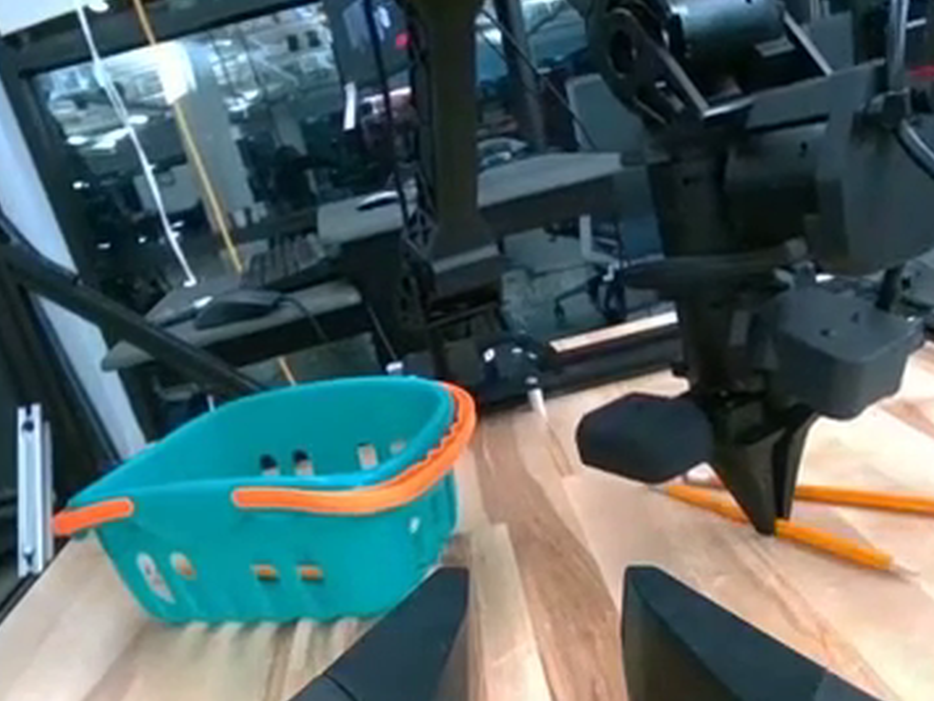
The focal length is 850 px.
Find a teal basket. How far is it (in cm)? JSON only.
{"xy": [276, 518], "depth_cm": 46.1}
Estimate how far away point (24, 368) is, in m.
0.720
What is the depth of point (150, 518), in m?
0.493
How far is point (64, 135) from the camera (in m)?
3.258
